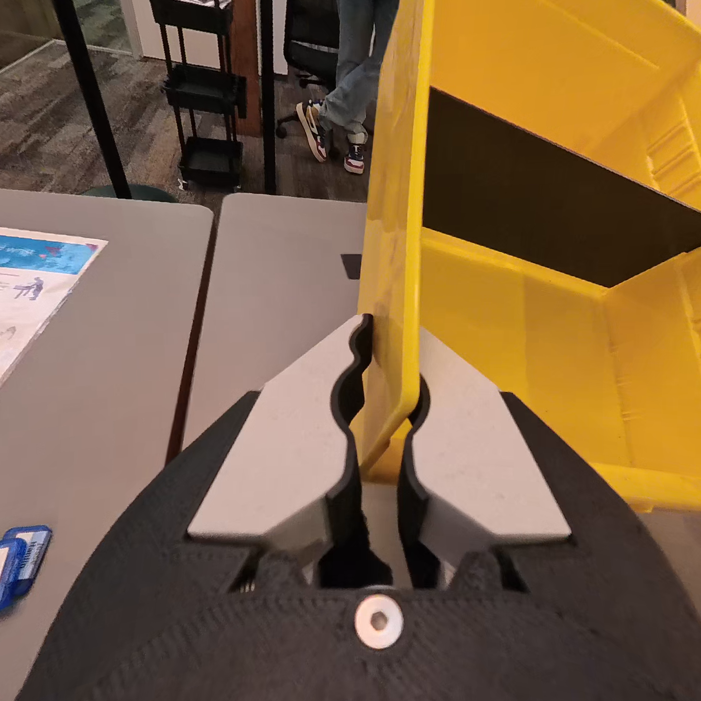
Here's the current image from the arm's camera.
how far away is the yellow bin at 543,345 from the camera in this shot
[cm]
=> approx. 22.6 cm
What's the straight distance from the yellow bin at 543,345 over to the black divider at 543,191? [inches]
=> approx. 3.5 in
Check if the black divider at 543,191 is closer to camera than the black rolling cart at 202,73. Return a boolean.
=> true
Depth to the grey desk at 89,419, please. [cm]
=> approx. 30.0 cm
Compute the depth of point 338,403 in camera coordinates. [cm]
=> approx. 9.4 cm
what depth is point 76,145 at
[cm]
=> approx. 205.1 cm
